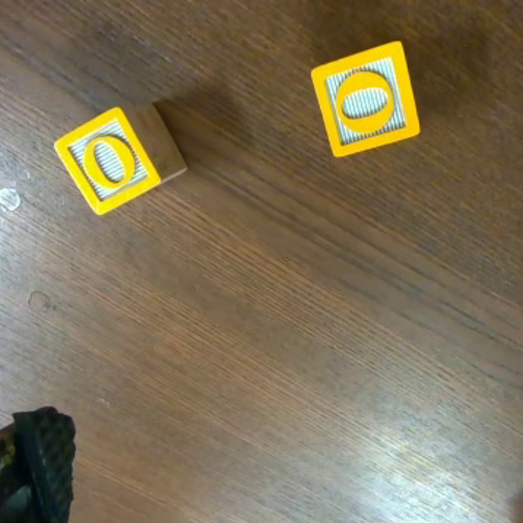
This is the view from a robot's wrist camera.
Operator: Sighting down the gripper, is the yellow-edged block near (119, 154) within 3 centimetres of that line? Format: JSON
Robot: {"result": false}
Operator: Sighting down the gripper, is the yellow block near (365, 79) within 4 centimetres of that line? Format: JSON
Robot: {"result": false}
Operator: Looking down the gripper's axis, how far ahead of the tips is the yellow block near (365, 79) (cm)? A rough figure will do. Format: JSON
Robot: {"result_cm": 9}
